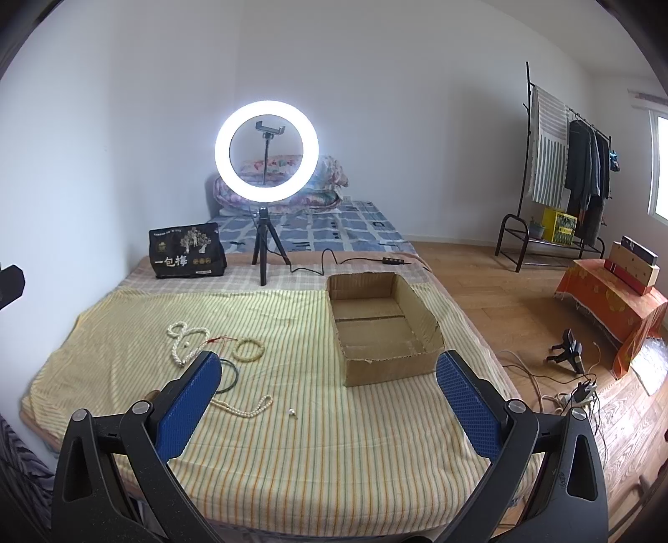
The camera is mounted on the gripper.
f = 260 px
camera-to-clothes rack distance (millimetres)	1492
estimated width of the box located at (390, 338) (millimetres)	184
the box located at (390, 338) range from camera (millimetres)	470
